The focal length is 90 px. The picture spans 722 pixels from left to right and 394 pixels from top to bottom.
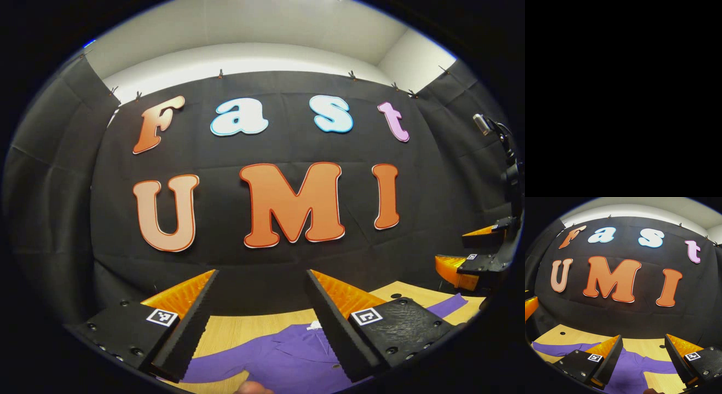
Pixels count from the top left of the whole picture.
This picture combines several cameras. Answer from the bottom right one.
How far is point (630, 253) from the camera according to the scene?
51.0cm

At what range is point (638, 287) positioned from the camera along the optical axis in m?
0.547

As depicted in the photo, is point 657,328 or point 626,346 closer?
point 626,346

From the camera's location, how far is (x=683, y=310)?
0.568 m

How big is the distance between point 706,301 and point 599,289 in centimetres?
89.2

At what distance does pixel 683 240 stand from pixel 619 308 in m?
0.801

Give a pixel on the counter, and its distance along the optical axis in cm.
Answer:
(647, 347), 54.0 cm

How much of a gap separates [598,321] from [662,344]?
561mm

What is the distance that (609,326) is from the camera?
2.132ft

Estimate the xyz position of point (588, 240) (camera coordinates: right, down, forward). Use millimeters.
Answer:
(-300, -469, 517)

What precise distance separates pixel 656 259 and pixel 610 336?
2.542 feet

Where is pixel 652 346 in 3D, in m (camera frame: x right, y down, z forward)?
(0.210, 0.458, 0.561)

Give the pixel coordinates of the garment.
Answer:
[630, 372]

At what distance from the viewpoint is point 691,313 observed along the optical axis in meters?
0.563

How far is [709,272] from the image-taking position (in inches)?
19.24

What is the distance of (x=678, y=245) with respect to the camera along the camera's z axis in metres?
0.482

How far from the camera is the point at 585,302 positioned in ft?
1.968

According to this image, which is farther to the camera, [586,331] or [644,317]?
[586,331]
